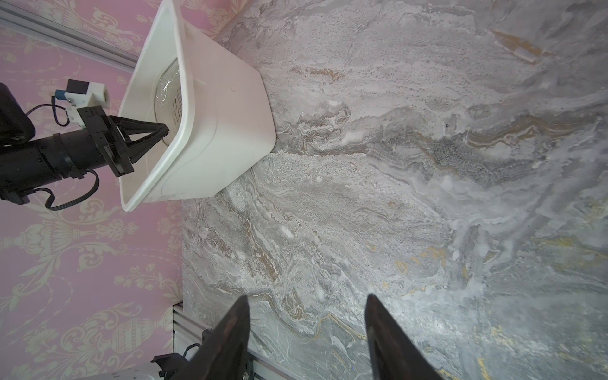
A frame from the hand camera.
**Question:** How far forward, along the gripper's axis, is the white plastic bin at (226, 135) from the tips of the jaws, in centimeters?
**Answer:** 26.6 cm more.

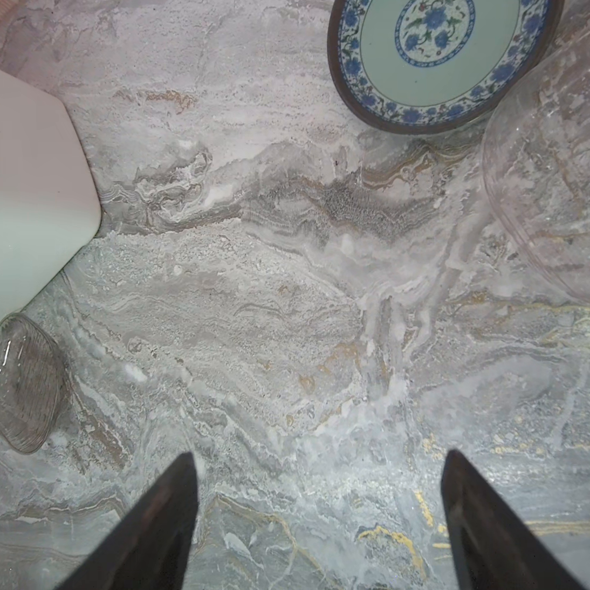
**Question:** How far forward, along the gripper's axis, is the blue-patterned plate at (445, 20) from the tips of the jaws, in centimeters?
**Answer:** 23.7 cm more.

